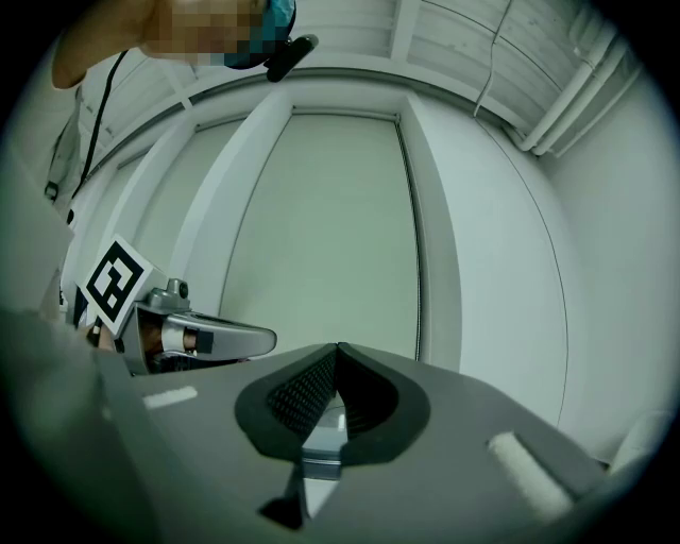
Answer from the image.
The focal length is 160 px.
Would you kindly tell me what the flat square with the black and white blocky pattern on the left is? It is a fiducial marker, the kind of printed tag that cameras use for tracking.
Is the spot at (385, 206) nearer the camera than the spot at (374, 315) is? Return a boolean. false
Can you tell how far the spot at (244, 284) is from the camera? 517 mm
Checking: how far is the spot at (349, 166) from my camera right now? 693 mm
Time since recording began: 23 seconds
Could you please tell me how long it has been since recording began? It has been 23 seconds since recording began.
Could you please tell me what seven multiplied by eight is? Seven multiplied by eight is fifty-six.
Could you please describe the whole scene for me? This is a wide, fisheye view from a gripper in a pale room, looking up towards tall covered windows and a white ceiling with beams and pipes. Dark gripper jaws are at the bottom, and another grey device carrying a black and white marker is on the left. Part of a person is visible at the top left, with some of that area pixelated.
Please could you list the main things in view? In view are gripper jaws, a grey device with a square marker, covered windows, pale walls, ceiling beams, pipes, cables and part of a person.
